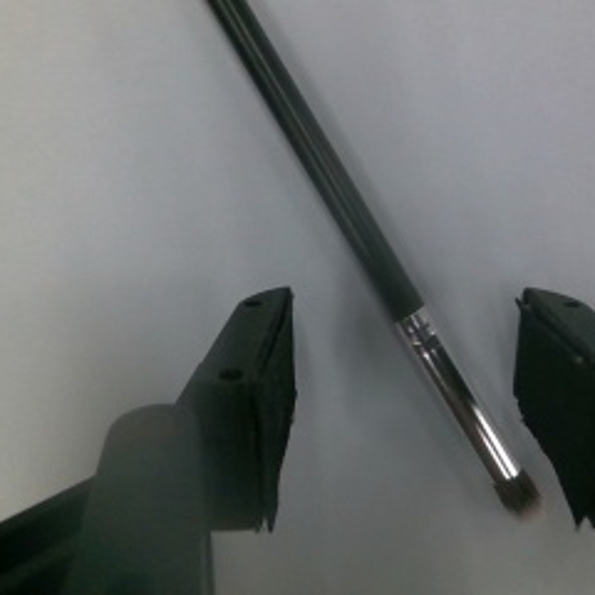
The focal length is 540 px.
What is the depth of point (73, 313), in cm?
13.0
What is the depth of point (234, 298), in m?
0.124
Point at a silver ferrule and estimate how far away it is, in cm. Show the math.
Pixel: (415, 328)
Edges: (410, 318), (507, 479)
Apparent size = √((507 - 410)² + (479 - 318)²) = 188 px
Actual size ≈ 4.1 cm
Distance = focal length × actual size / apparent size = 540 × 4.1 / 188 = 11.8 cm
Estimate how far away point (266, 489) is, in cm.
7.4
